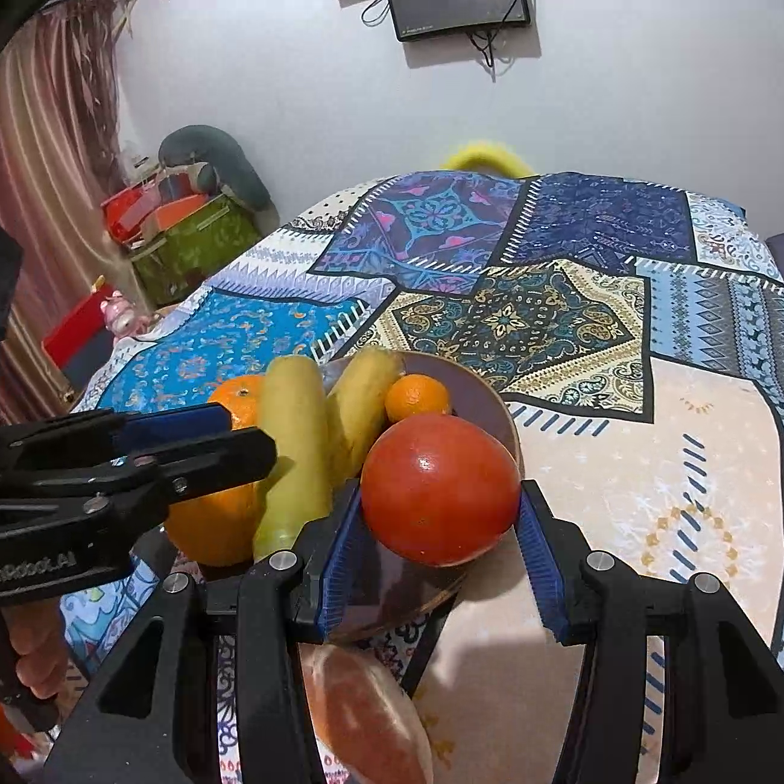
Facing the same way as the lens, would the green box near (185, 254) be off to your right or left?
Left
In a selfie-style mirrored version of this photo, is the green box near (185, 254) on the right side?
Yes
